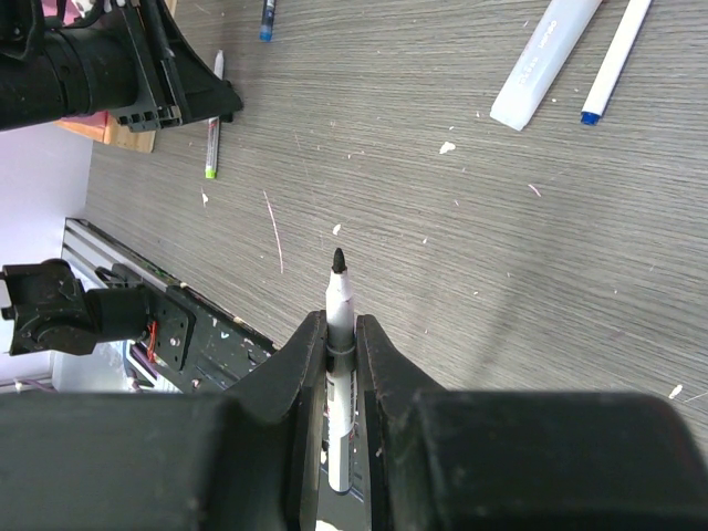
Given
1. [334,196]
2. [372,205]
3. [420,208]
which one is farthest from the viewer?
[334,196]

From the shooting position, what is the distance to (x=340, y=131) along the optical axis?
34.2 cm

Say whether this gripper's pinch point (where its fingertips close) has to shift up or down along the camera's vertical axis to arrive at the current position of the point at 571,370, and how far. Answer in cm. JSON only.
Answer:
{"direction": "down", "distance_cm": 3.7}

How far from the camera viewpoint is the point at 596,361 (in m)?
0.229

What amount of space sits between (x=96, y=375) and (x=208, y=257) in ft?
1.114

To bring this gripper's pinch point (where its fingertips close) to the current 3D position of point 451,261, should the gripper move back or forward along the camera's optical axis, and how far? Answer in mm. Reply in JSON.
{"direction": "forward", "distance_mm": 133}

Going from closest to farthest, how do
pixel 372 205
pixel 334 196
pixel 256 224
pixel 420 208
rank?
pixel 420 208
pixel 372 205
pixel 334 196
pixel 256 224

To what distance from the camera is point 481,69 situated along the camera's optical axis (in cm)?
26.9

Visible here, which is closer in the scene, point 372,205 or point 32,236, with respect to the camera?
point 372,205

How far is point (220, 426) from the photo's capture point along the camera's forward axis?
0.034m

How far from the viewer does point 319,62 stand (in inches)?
14.02

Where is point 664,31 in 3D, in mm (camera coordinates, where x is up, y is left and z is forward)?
(117, -155, 211)

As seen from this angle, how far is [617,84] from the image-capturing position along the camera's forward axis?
8.78 inches

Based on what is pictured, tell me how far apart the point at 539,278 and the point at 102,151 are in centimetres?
62.9

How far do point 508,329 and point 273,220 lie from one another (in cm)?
22.4

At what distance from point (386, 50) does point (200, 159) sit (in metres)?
0.243

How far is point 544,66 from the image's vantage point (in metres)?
0.232

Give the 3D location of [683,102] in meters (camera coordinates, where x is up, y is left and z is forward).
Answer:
(0.081, -0.161, 0.207)

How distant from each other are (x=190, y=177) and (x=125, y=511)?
490 millimetres

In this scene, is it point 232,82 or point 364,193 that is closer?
point 364,193

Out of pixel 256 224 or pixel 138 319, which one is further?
pixel 138 319

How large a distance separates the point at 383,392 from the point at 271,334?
324 millimetres

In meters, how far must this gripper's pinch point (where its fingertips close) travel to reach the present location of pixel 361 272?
0.180

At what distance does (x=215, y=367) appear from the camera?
1.468ft

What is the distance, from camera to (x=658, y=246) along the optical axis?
212 mm

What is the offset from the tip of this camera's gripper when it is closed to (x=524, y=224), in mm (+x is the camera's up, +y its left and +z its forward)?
(45, -106, 104)

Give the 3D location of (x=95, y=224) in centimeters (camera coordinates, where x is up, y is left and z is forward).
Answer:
(7.0, 37.8, 64.5)
